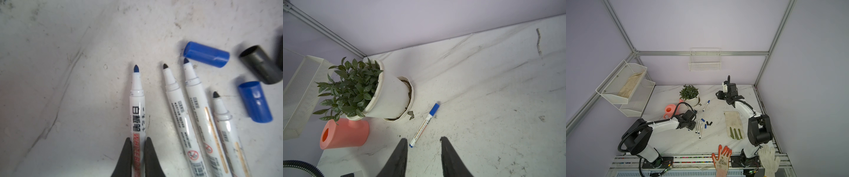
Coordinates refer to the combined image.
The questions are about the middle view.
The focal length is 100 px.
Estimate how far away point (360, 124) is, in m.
0.38
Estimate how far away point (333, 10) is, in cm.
42.3
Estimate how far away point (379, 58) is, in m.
0.58
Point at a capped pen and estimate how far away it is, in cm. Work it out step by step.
Pixel: (424, 125)
Opposite edges: (410, 146), (438, 104)
Apparent size = sqrt((438 - 410)^2 + (146 - 104)^2) = 50 px
Actual size ≈ 13.6 cm
Depth = focal length * actual size / apparent size = 100 * 13.6 / 50 = 27.2 cm
